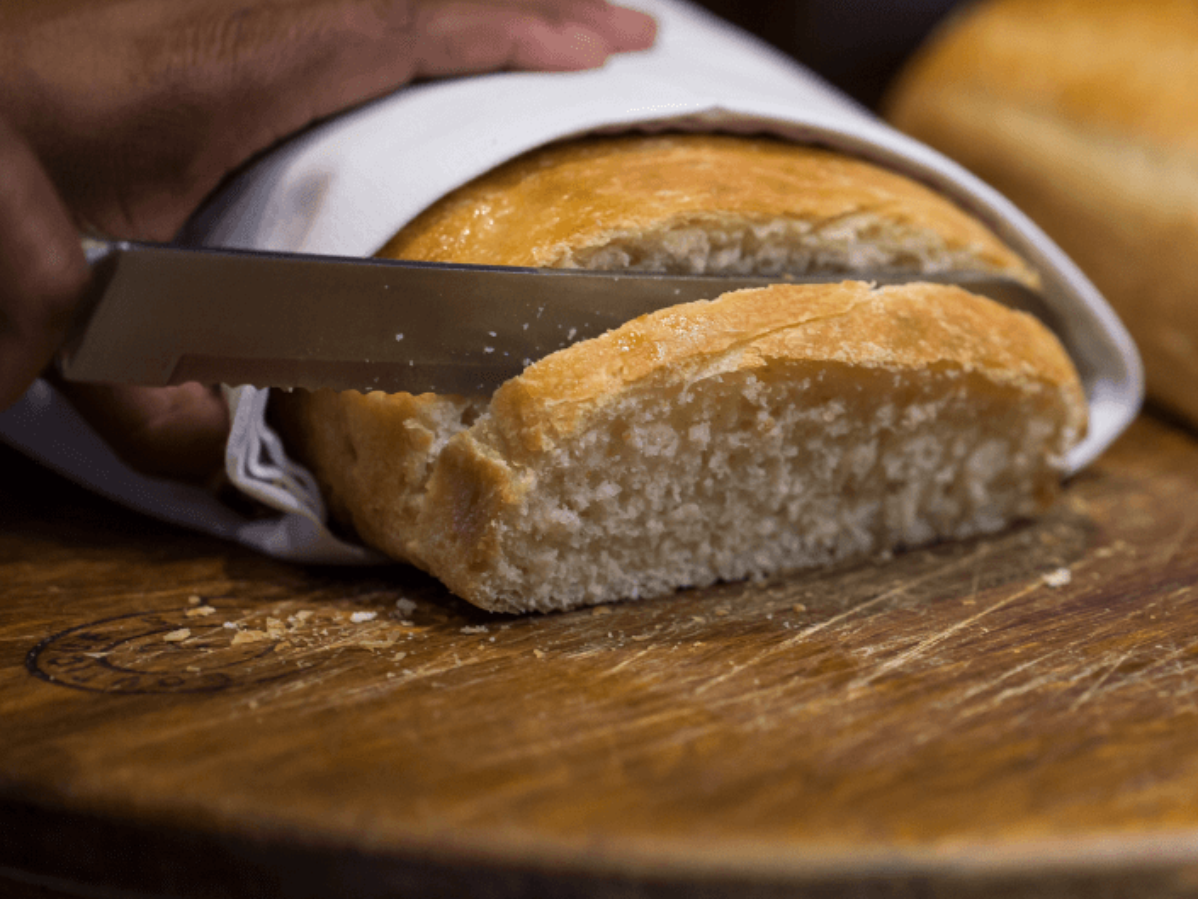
### I want to know how far the whole bread loaf at (704,383) is from the camera. (Unit: cm)
30.9 cm

### How much farther into the scene does pixel (1141,294) lie than pixel (643,432) (cm)?
13.1 cm

### What's the depth of the knife at (376,318) in this frame (cm)?
30.1 cm

